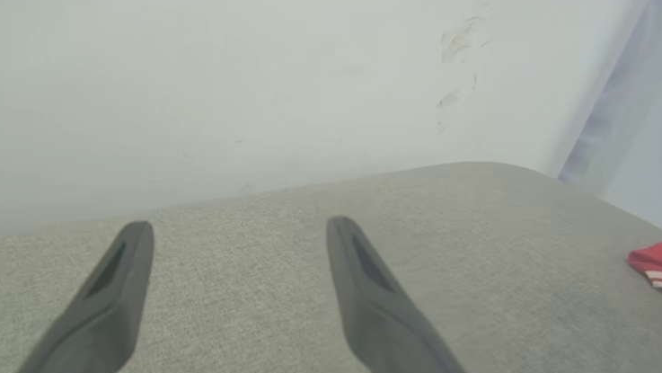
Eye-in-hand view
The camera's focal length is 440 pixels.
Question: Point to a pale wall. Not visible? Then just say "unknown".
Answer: 138,44

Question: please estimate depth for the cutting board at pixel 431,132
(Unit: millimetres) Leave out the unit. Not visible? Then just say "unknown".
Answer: unknown

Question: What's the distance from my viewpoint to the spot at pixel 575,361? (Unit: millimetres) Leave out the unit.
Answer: 265

